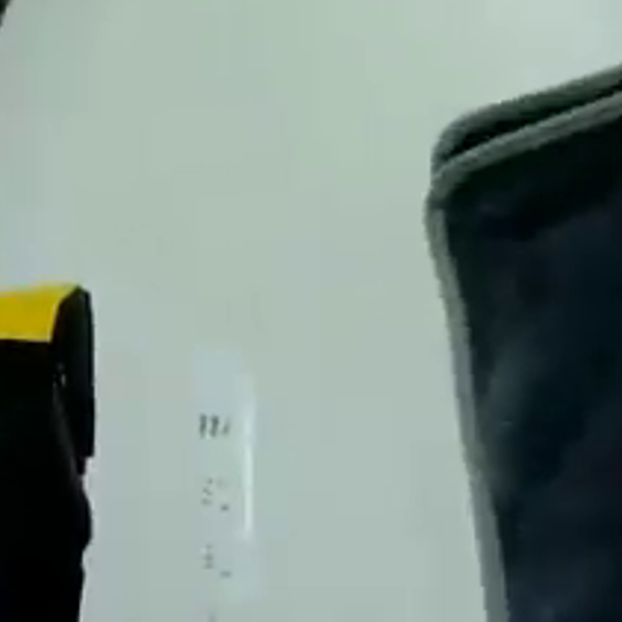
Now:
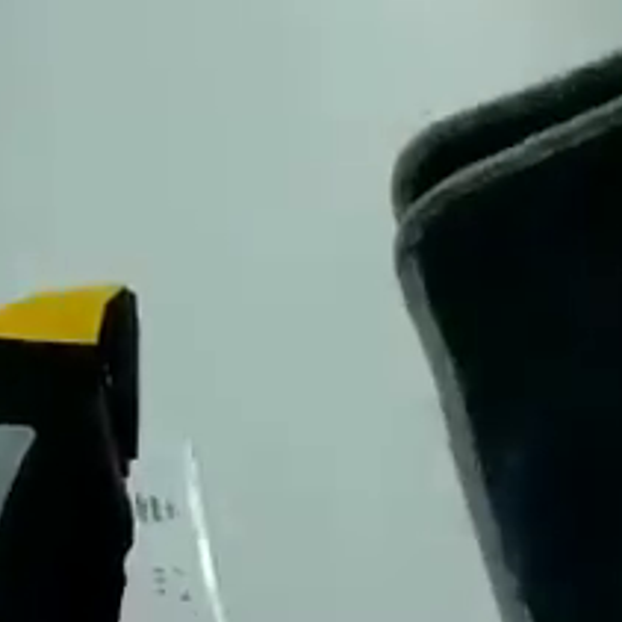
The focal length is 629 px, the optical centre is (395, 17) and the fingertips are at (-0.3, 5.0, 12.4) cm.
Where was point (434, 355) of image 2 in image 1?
[452, 317]
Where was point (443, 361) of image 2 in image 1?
[458, 323]
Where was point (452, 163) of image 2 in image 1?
[479, 145]
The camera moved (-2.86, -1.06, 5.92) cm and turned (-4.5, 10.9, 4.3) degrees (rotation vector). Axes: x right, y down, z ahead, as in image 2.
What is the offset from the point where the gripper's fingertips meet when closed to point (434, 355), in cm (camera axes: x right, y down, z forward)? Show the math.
Same point in image 1: (452, 317)
Lens distortion: too large to triangulate
Estimated depth: about 19.1 cm
Right of the camera: about 1.3 cm
Down from the camera: about 11.5 cm
Offset = (right, down, depth) - fingertips = (1.3, 11.5, 19.1) - (-0.3, 5.0, 12.4) = (1.6, 6.5, 6.7) cm
If I closed now, would that point be between the fingertips? no
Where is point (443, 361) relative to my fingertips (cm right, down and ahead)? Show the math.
Same point in image 1: (458, 323)
Lens distortion: too large to triangulate
Estimated depth: about 18.8 cm
Right of the camera: about 1.6 cm
Down from the camera: about 11.5 cm
Offset = (right, down, depth) - fingertips = (1.6, 11.5, 18.8) - (-0.3, 5.0, 12.4) = (1.9, 6.5, 6.4) cm
If I closed now, would that point be between the fingertips? no
